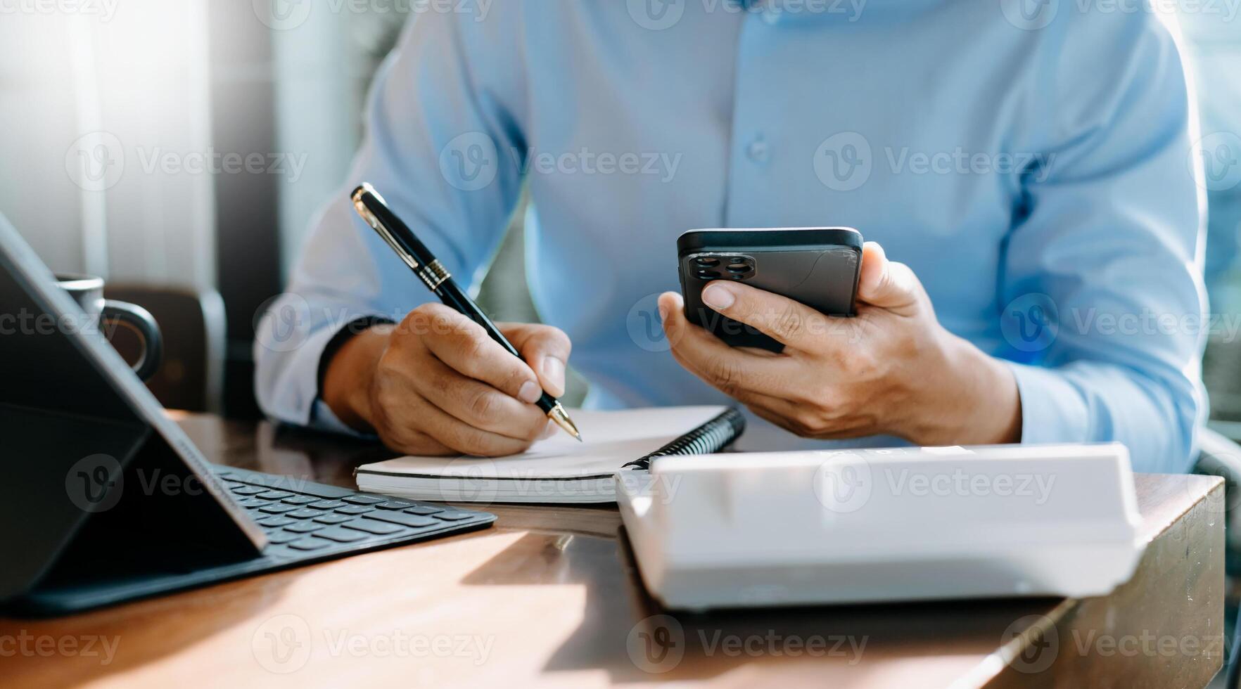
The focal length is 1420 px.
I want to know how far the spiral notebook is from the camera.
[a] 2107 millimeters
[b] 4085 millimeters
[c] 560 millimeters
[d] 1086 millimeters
[c] 560 millimeters

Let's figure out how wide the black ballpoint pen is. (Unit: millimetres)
10 millimeters

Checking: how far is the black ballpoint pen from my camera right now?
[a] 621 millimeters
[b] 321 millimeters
[a] 621 millimeters

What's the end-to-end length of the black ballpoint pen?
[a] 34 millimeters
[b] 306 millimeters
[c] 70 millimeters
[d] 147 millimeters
[d] 147 millimeters

